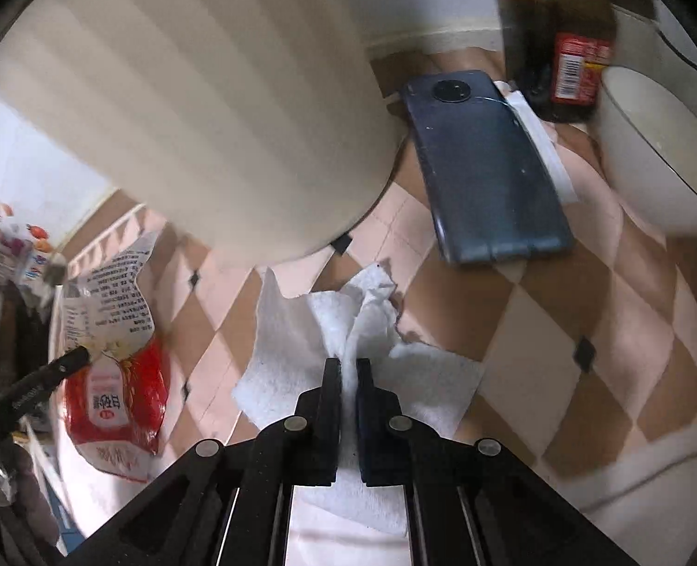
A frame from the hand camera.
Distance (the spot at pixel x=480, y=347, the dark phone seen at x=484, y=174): 3.9 inches.
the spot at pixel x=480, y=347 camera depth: 5.0 inches.
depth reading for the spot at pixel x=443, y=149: 6.4 inches.
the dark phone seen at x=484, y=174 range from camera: 5.8 inches.
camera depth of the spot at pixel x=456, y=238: 5.7 inches.
